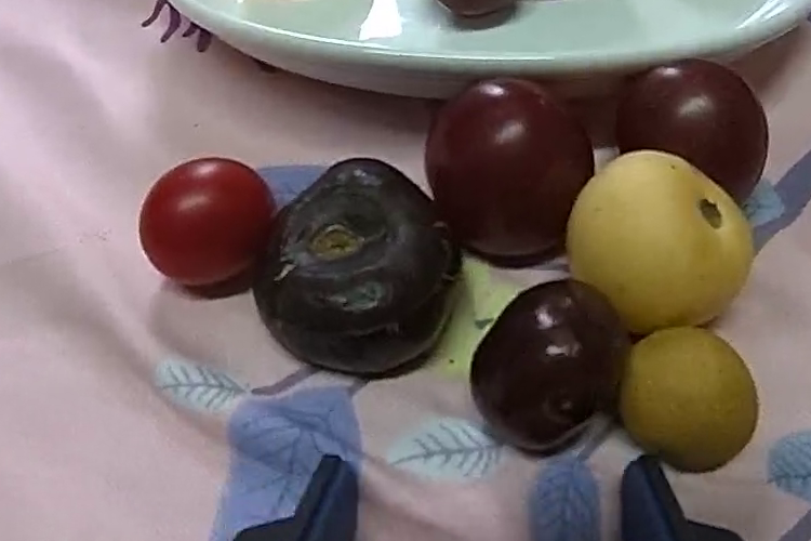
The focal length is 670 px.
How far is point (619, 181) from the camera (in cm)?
12.7
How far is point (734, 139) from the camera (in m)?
0.142
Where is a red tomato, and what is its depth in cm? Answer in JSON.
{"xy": [205, 215], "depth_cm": 13.7}
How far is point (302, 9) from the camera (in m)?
0.207
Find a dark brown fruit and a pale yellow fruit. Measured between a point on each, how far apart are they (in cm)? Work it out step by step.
Dark brown fruit: pixel (548, 367), depth ≈ 11.2 cm
Pale yellow fruit: pixel (656, 235), depth ≈ 12.2 cm
Offset across the image ≈ 3.2 cm
Depth offset = 12.2 − 11.2 = 1.0 cm
Total distance = √(offset across the image² + depth offset²) = √(3.2² + 1.0²) = 3.4 cm
